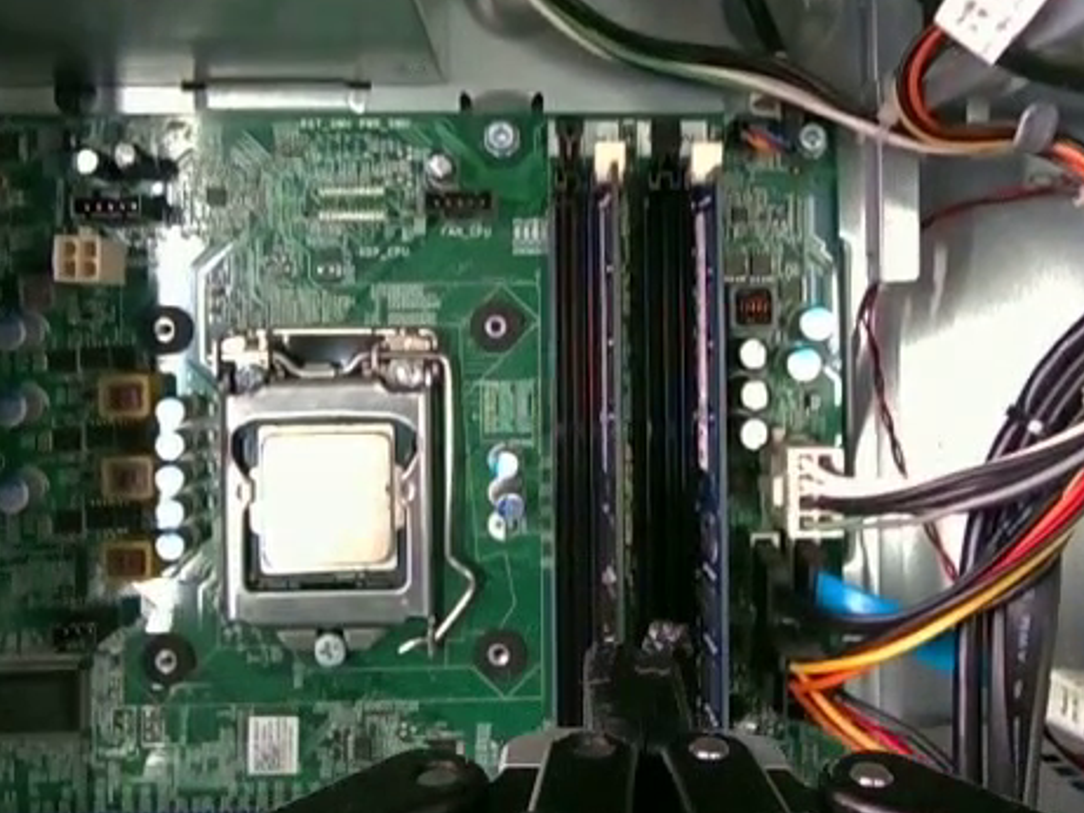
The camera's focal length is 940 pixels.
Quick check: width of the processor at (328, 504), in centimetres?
Just about 3.3 centimetres.
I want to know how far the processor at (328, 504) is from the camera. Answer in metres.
I'd estimate 0.206 metres.
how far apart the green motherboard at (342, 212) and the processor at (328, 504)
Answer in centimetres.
roughly 6.6 centimetres
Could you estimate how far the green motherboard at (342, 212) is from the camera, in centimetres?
That's 21.4 centimetres.
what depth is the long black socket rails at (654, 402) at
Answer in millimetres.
About 208 millimetres.
